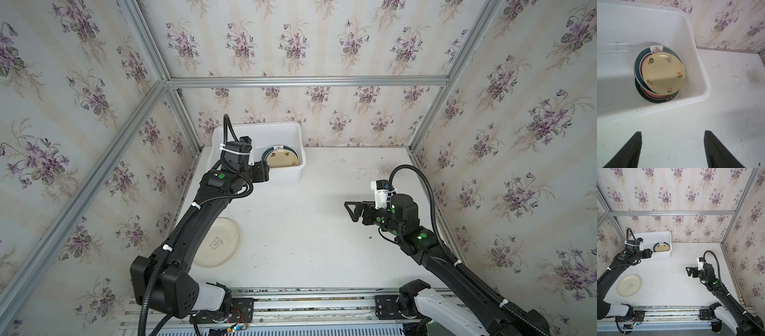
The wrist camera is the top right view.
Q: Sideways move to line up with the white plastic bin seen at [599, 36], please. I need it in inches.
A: Seen from the wrist camera, the white plastic bin seen at [599, 36] is offset from the fingertips by 10.6 inches to the left.
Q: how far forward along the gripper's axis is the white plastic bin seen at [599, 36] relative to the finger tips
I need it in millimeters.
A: The approach depth from the fingertips to the white plastic bin seen at [599, 36] is about 311 millimeters.
